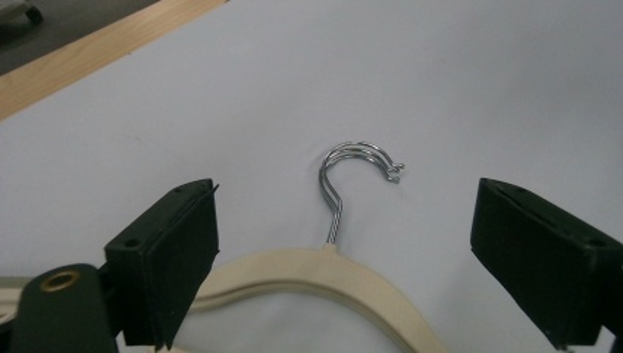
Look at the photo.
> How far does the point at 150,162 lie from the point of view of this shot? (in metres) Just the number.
0.227
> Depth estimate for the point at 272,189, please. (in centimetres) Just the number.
21.5
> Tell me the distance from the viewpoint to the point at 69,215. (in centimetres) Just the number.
20.5
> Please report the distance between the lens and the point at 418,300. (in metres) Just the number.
0.175
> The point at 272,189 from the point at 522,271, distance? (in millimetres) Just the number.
159
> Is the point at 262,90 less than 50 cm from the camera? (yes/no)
yes
